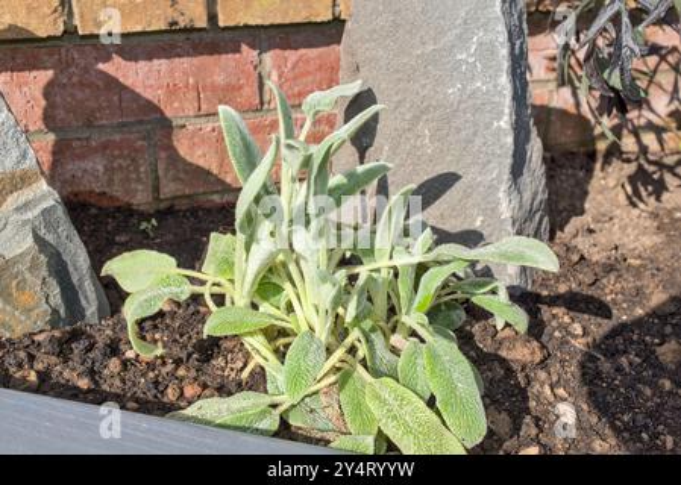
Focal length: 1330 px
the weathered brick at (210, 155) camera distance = 130.1 centimeters
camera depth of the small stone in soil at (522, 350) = 111.2 centimeters
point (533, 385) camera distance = 108.8 centimeters
